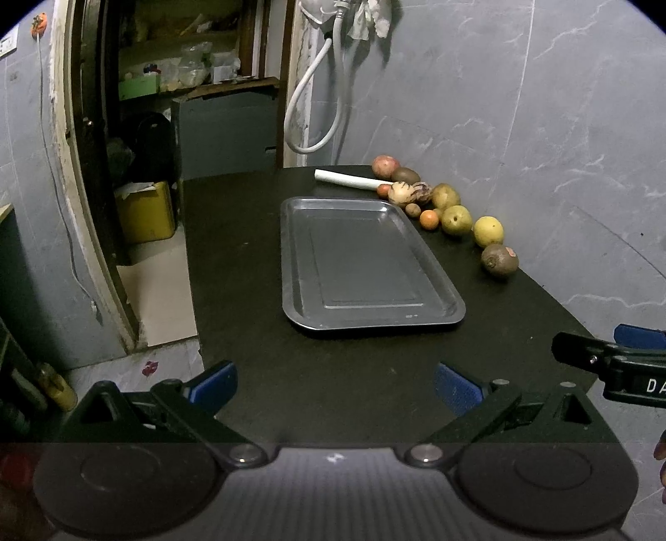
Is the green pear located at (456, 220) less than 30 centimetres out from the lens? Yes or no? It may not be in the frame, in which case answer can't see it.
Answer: no
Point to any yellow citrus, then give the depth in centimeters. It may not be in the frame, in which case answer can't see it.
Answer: (488, 231), 45 centimetres
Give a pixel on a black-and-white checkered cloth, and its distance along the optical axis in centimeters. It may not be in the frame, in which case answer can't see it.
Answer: can't see it
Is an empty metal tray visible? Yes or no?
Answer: yes
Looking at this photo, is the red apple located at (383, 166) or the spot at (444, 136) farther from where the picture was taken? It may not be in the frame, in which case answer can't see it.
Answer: red apple located at (383, 166)
